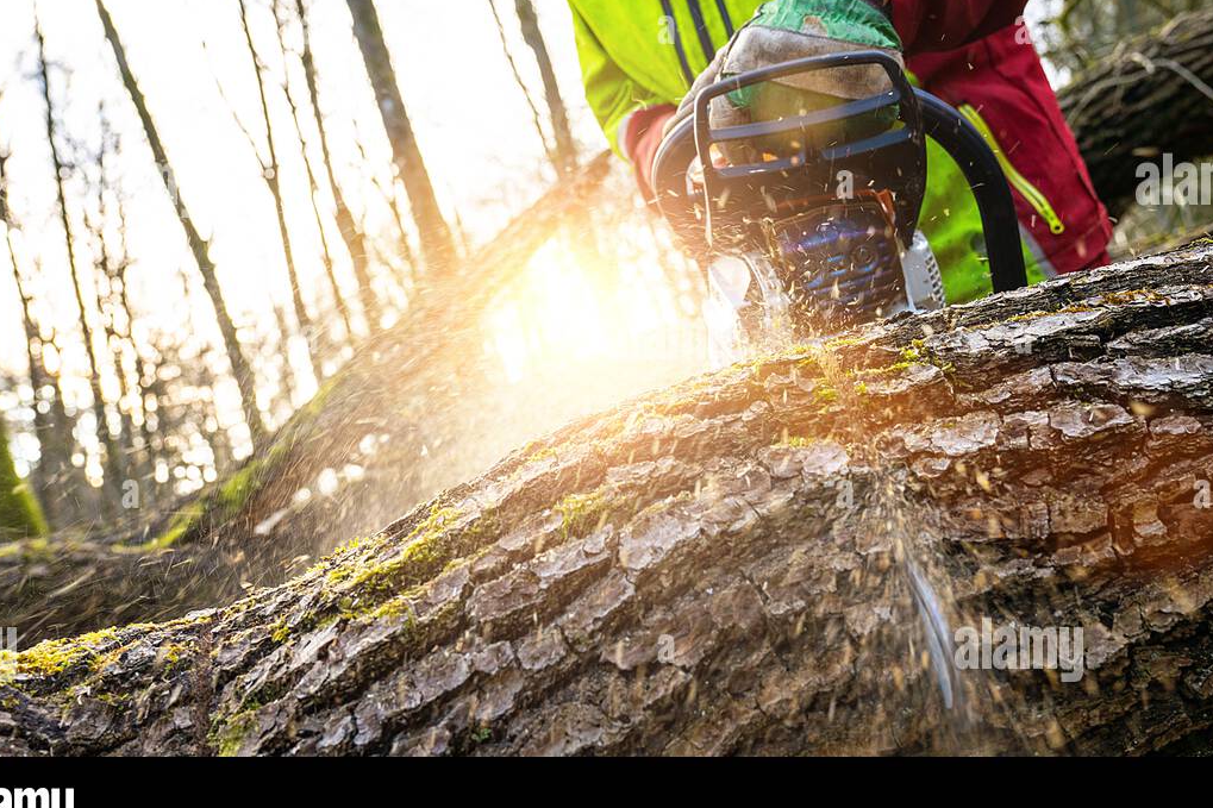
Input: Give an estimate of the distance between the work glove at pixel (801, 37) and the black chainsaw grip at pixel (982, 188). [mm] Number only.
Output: 177
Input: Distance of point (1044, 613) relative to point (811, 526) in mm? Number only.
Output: 115
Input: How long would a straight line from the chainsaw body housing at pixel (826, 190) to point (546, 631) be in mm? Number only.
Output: 363
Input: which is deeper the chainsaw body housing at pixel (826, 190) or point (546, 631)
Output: chainsaw body housing at pixel (826, 190)
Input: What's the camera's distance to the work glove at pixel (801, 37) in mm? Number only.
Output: 616
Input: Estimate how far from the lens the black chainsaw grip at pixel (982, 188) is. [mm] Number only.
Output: 668
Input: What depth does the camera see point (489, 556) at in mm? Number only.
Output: 440
